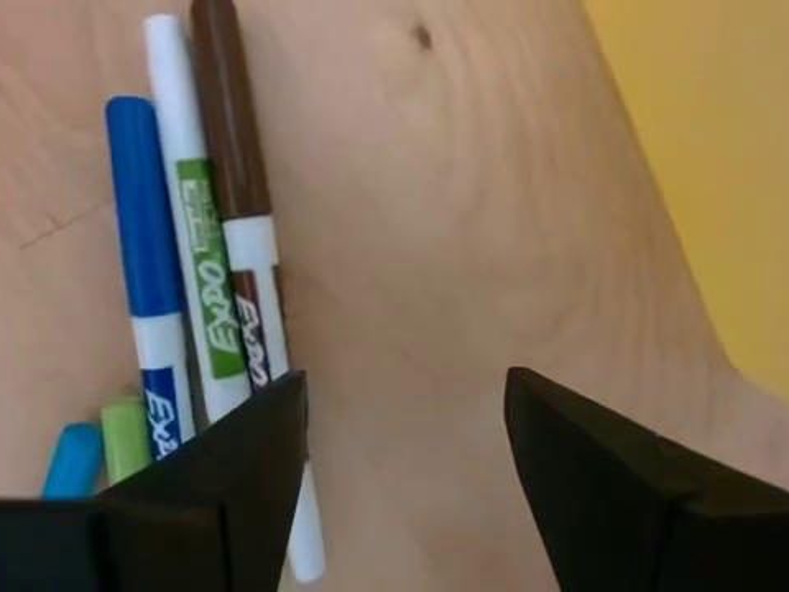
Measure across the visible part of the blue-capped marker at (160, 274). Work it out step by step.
Physical span ~ 1.1 cm
Edge pixels: (126, 280), (180, 272)
Span in the image = sqrt((180 - 126)**2 + (280 - 272)**2) = 55 px
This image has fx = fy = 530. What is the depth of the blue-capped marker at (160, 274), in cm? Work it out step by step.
Distance from the camera = focal length * physical span / span in the image = 530 * 1.1 / 55 = 10.6 cm
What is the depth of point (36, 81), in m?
0.117
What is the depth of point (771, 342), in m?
0.116
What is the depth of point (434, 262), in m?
0.129
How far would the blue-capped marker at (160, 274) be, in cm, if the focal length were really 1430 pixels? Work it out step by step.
Distance from the camera = focal length * physical span / span in the image = 1430 * 1.1 / 55 = 28.6 cm
